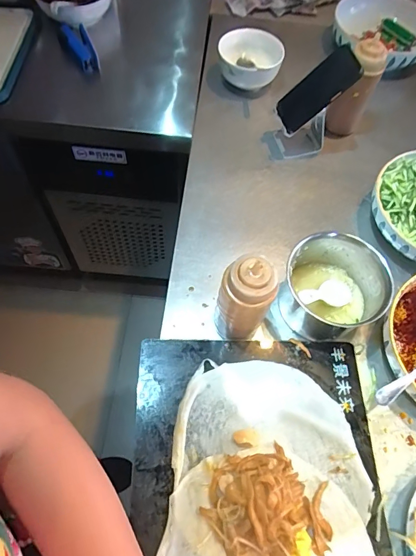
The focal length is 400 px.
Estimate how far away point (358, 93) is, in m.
0.698
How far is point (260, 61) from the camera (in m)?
0.792
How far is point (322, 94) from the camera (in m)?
0.677
